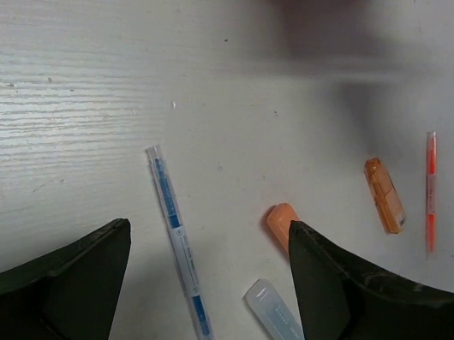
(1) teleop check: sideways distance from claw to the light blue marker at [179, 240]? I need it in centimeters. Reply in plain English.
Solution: For the light blue marker at [179, 240]: 2.1 cm to the left.
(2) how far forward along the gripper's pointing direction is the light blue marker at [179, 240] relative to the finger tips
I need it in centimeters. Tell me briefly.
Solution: Looks like 3.4 cm.
